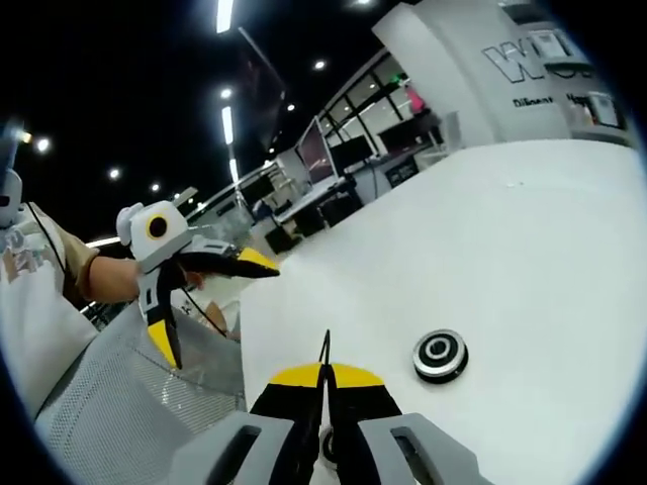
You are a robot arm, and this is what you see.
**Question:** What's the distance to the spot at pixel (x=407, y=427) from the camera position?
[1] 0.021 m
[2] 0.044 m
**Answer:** [2] 0.044 m

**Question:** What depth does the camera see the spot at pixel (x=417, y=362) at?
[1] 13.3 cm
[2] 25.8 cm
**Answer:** [1] 13.3 cm

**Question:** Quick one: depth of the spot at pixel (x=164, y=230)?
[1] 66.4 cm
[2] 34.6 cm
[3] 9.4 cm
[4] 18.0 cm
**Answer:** [4] 18.0 cm

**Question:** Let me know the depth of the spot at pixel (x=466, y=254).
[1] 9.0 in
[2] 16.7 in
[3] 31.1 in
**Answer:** [1] 9.0 in

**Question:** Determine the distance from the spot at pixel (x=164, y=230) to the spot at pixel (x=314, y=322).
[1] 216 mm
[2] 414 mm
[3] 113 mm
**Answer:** [1] 216 mm

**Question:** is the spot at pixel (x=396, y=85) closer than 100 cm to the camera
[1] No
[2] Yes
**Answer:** [1] No

